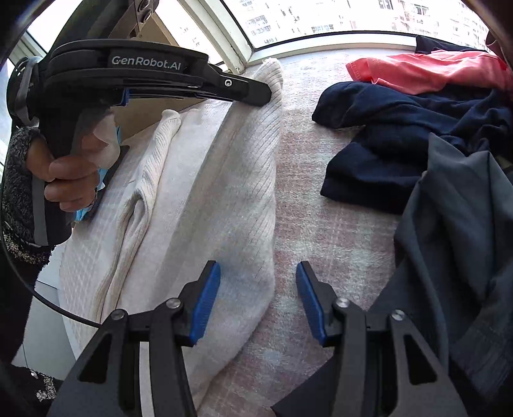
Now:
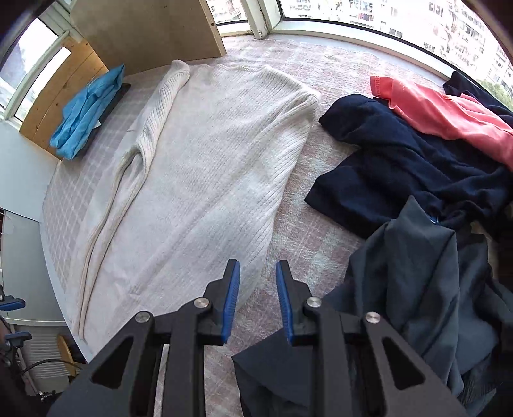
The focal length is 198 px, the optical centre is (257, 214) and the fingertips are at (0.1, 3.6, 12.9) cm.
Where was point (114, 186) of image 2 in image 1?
[119, 236]
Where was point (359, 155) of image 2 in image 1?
[362, 133]
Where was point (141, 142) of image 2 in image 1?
[141, 187]
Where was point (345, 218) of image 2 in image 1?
[371, 197]
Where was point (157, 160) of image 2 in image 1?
[159, 202]
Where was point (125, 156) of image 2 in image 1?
[127, 204]
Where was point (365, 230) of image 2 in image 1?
[399, 202]
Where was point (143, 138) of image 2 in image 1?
[142, 182]
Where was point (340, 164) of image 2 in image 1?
[346, 146]
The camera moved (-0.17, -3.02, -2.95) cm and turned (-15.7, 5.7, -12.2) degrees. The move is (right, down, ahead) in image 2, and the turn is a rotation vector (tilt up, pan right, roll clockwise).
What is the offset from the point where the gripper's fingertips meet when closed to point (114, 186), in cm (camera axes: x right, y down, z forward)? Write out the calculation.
In image 1: (119, 236)
Lens distortion: too large to triangulate
Depth ≈ 22.6 cm
Right of the camera ≈ -20.4 cm
Down from the camera ≈ -4.0 cm
From the fingertips = (right, down, depth) - fingertips = (-20.4, -4.0, 22.6) - (0.1, 3.6, 12.9) = (-20.5, -7.6, 9.7) cm
Is that point where the fingertips would close? no
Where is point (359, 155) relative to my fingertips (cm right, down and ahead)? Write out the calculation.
In image 1: (362, 133)
Lens distortion: large, but it mostly cancels out here
With the camera's turn undone = (362, 133) rotated by (15.7, -5.7, 12.2) degrees = (373, 93)
Parallax in y = 93 - 155 = -62 px
Pixels from centre = 93 - 214 = -121 px
Depth = (focal length · move down - pixels from centre · move ahead) / parallax = (198 · (-3.02) - (-121) · (-2.95)) / (-62) = (-597.96 - 356.95) / (-62) = -954.91 / (-62) = 15.4 cm
Right of the camera ≈ 9.1 cm
Down from the camera ≈ -5.2 cm
From the fingertips = (right, down, depth) - fingertips = (9.1, -5.2, 15.4) - (0.1, 3.6, 12.9) = (9.0, -8.8, 2.5) cm
Is that point where the fingertips would close? no
